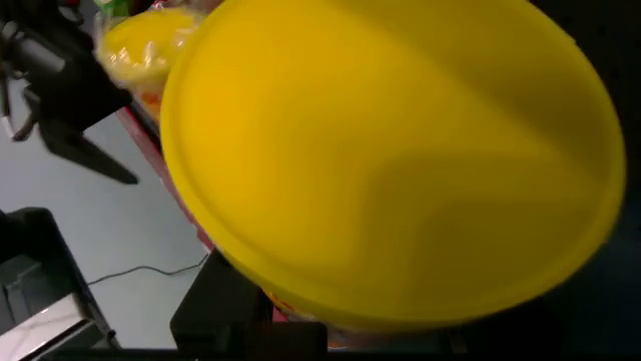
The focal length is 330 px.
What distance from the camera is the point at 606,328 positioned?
0.899 ft

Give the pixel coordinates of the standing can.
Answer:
[150, 40]

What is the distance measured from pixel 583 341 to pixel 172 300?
1.267m

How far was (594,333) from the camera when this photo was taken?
27.3 centimetres

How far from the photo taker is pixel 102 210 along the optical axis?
143.9 centimetres

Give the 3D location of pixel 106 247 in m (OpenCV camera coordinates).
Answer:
(-0.864, 0.262, 1.346)

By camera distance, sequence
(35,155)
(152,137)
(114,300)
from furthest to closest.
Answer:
(35,155) → (114,300) → (152,137)

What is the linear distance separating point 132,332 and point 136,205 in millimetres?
525

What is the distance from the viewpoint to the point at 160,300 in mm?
1237

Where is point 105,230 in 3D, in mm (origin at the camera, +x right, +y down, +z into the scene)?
(-895, 199, 1388)

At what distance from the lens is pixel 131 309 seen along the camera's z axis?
1.222m

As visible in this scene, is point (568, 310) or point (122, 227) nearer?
point (568, 310)

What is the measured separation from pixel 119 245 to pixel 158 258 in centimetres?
19.0

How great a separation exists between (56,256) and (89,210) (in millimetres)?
1092

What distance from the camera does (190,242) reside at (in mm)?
1324

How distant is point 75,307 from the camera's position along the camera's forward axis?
0.472m

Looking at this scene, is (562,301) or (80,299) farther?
(80,299)

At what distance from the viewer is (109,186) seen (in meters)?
1.501
